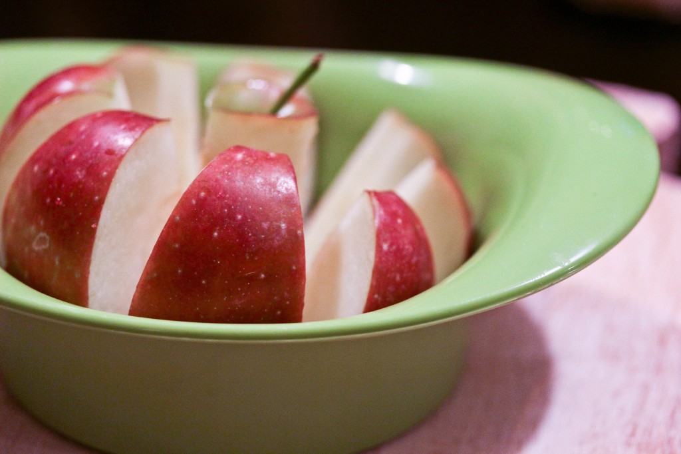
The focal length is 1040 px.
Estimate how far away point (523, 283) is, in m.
0.250
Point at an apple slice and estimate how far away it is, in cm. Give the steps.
Location: (230, 246)
Endpoints: (181, 319), (288, 159)
Size in pixels = sqrt((288 - 181)^2 + (319 - 159)^2) = 192 px
Actual size: about 5.0 cm
Distance = focal length * actual size / size in pixels = 1040 * 5.0 / 192 = 27.1 cm
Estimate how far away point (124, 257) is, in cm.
28.2
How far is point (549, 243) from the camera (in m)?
0.265
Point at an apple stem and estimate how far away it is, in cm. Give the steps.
Location: (298, 83)
Endpoints: (271, 114), (322, 54)
Size in pixels = sqrt((322 - 271)^2 + (114 - 54)^2) = 79 px
Actual size: about 2.6 cm
Distance = focal length * actual size / size in pixels = 1040 * 2.6 / 79 = 34.2 cm
